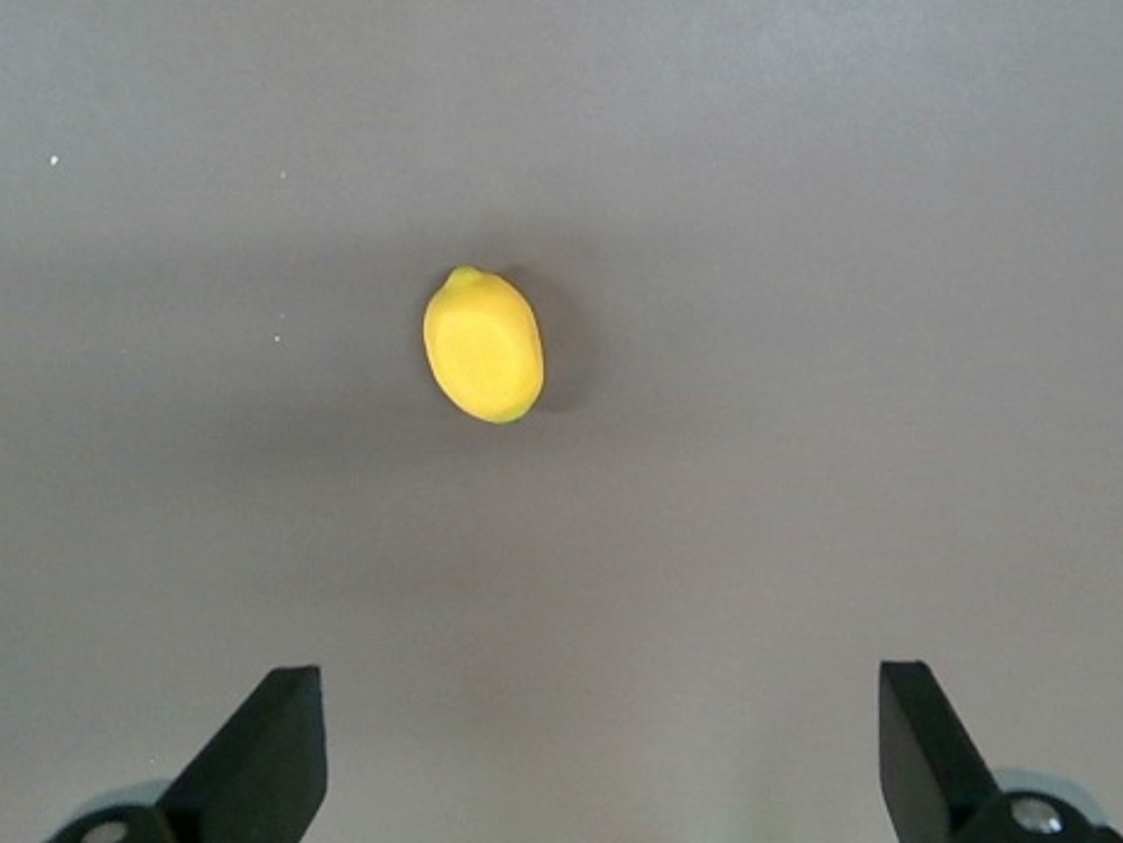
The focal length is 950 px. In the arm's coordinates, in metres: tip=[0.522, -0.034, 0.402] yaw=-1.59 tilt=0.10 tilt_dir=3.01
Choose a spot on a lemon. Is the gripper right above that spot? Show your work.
Lemon: at (481, 327)
Spot straight below the gripper: (646, 290)
Offset right in the picture: about -0.089 m
Offset up in the picture: about -0.011 m
Picture right, in the arm's axes = (cos(yaw), sin(yaw)) = (cos(-1.59), sin(-1.59)) = (-0.019, -1.000)
Picture up, in the arm's axes = (-sin(yaw), cos(yaw)) = (1.000, -0.019)
Move = offset right * picture right + offset up * picture up = -0.089 * (-0.019, -1.000) + (-0.011) * (1.000, -0.019) = (-0.009, 0.089) m
New position = tip + move = (0.522, -0.034) + (-0.009, 0.089) = (0.513, 0.055) m
Distance to move = sqrt((-0.009)^2 + 0.089^2) = 0.089 m
Lined up (within 0.02 m)? 0.089 >= 0.02, so no
